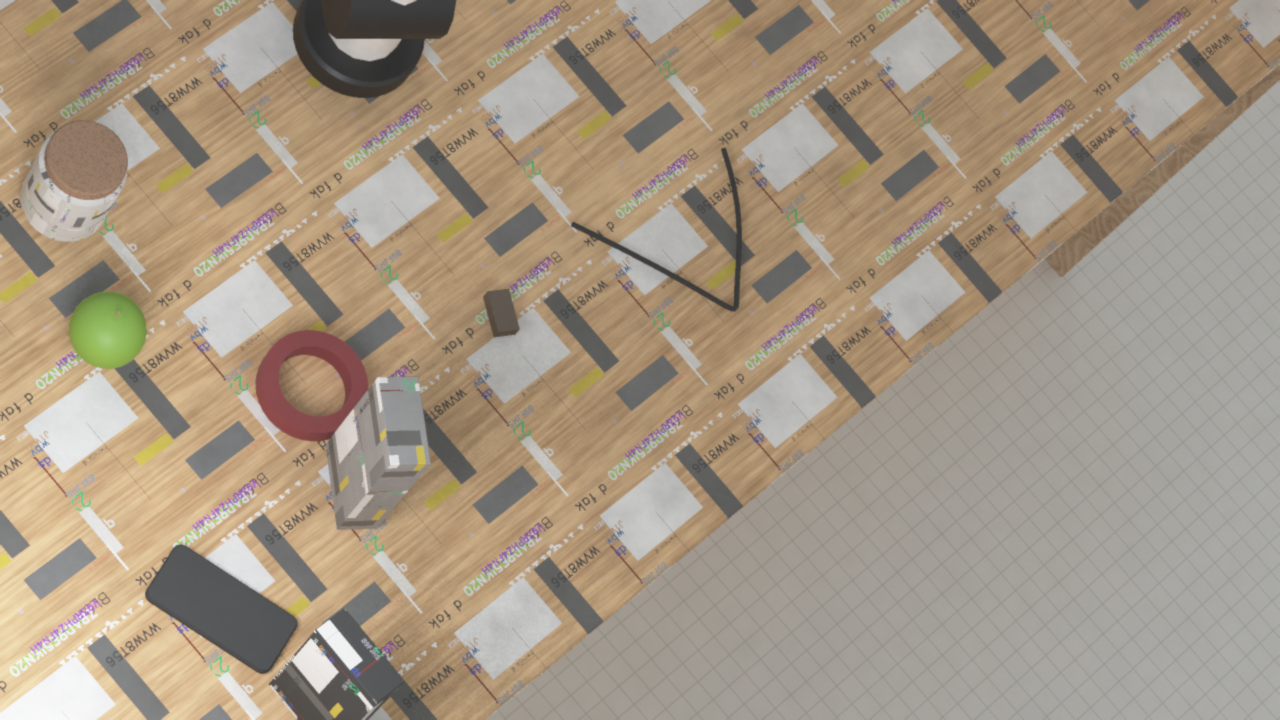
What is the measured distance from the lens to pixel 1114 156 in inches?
180.61

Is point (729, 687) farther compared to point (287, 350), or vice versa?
point (729, 687)

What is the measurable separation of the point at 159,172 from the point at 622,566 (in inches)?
24.36

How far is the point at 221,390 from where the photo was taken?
4100mm

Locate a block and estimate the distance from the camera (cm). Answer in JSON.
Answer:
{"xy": [501, 313], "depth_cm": 422.3}

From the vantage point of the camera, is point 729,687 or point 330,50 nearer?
point 330,50

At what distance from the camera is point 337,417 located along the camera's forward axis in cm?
410.6

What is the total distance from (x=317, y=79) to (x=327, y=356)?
0.314 meters

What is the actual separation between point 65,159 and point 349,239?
13.42 inches

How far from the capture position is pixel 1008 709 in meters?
5.142

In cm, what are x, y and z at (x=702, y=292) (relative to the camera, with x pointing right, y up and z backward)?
(6.6, 7.1, -432.9)

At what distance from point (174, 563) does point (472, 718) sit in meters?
0.333

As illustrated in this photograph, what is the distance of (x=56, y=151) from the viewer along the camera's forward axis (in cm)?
401.0

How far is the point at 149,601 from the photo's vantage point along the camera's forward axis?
3984mm

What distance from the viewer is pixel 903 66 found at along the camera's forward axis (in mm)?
4534

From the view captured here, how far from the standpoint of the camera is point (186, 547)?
401.4 cm

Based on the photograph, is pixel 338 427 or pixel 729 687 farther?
pixel 729 687

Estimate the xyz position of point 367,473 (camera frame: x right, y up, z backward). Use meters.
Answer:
(-0.265, -0.111, -3.991)
